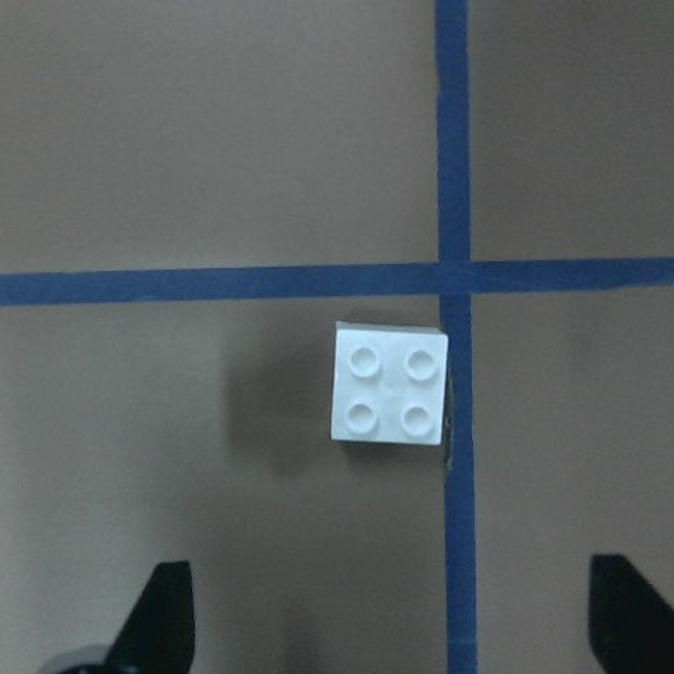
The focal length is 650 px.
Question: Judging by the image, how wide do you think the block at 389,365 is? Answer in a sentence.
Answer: The block at 389,365 is roughly 3.1 centimetres across.

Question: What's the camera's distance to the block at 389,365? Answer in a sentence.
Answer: In camera coordinates, the block at 389,365 has a depth of 18.2 centimetres.

